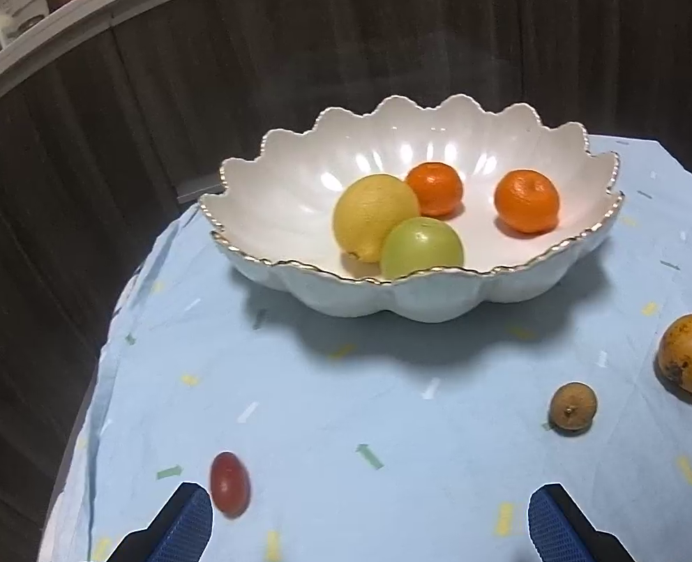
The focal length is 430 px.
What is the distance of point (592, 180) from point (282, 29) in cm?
48.7

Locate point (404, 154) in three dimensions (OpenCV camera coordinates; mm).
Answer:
(52, -120, 388)

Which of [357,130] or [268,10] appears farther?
[268,10]

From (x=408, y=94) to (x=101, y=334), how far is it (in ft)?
2.651

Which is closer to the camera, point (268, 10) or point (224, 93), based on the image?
point (268, 10)

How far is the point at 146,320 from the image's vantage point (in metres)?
0.290

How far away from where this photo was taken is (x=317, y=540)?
0.497ft

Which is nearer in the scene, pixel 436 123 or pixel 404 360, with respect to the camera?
pixel 404 360

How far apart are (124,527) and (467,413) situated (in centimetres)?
18.0

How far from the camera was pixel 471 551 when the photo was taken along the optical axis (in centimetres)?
13.6

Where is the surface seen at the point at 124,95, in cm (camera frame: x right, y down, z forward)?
(-34.9, -31.3, 57.8)

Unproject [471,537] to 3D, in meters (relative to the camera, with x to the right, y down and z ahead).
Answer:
(0.049, 0.099, 0.141)

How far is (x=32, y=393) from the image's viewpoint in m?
0.670

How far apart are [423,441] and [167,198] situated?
660 mm

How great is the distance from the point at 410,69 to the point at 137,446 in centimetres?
59.9

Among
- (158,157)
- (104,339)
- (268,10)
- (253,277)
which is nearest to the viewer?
(253,277)

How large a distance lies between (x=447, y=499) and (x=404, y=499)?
18mm

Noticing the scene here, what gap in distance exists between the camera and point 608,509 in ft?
0.443

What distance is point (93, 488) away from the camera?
0.183 metres

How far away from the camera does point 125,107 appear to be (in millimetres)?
589

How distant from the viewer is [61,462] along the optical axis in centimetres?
69.5

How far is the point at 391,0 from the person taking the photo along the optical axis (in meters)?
0.522

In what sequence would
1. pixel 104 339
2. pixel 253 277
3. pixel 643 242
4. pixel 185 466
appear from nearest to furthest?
pixel 185 466 < pixel 253 277 < pixel 643 242 < pixel 104 339
